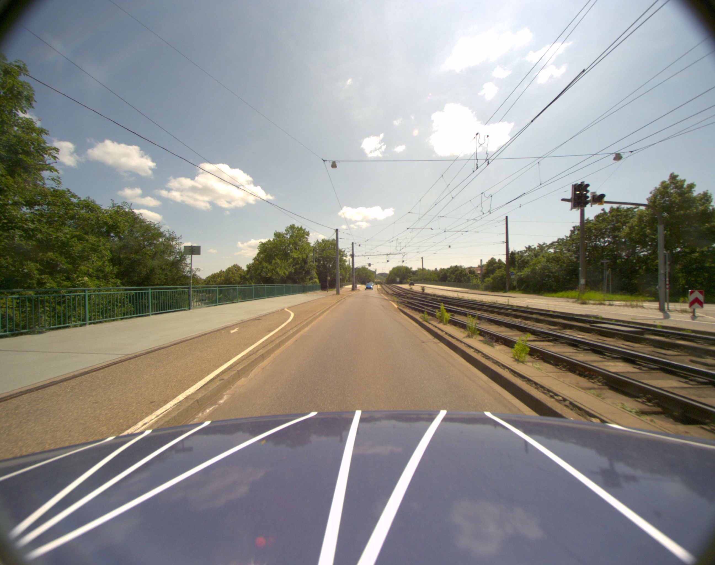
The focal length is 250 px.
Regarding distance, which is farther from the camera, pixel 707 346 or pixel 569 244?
pixel 569 244

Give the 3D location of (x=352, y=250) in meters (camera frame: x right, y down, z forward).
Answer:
(-1.29, -7.56, 55.44)

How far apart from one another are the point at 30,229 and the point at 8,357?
12.6 feet

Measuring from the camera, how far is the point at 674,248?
24.7 meters

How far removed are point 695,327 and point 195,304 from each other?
2220cm

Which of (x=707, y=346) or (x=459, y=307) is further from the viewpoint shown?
(x=459, y=307)

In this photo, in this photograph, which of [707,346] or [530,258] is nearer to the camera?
[707,346]

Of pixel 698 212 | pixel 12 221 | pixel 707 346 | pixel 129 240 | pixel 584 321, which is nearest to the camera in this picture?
pixel 707 346

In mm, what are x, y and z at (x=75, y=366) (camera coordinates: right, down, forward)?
(-5860, 1669, 5196)

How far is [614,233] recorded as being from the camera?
1094 inches

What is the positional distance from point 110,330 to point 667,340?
55.5ft

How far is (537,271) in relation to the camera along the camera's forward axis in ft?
111

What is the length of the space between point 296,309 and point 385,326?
7474mm

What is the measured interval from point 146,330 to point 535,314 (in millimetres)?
15972

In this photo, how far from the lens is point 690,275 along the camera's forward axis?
28.1m

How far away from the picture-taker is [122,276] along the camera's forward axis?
33558 mm

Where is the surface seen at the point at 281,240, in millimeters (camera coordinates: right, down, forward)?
(-16272, -9491, 52812)

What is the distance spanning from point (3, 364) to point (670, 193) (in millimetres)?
42811

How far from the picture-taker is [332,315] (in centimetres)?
1277

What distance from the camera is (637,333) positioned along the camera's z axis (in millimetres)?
7363

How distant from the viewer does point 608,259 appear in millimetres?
28036

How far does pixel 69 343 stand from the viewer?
277 inches

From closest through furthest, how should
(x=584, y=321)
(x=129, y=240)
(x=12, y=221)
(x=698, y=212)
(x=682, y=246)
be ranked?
1. (x=12, y=221)
2. (x=584, y=321)
3. (x=698, y=212)
4. (x=682, y=246)
5. (x=129, y=240)
